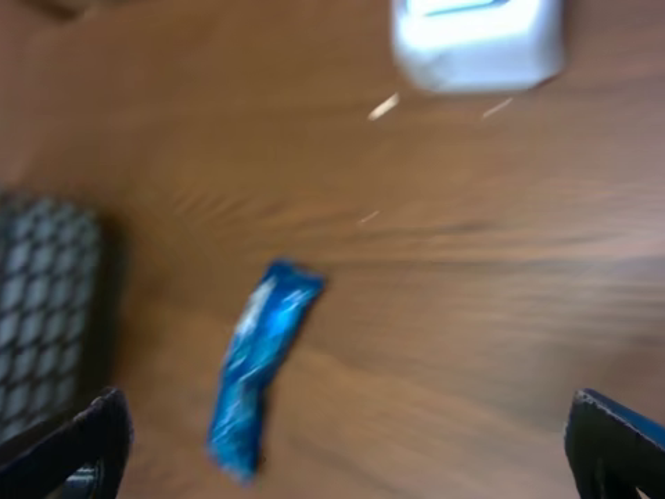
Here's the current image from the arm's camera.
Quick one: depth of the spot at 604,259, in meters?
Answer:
0.260 meters
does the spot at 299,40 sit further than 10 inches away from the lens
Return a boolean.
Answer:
True
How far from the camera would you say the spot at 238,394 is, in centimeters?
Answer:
37.3 centimeters
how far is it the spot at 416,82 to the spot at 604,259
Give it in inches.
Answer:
7.3 inches
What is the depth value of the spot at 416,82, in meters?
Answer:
0.345 meters
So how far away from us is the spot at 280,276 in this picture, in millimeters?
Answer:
376 millimeters
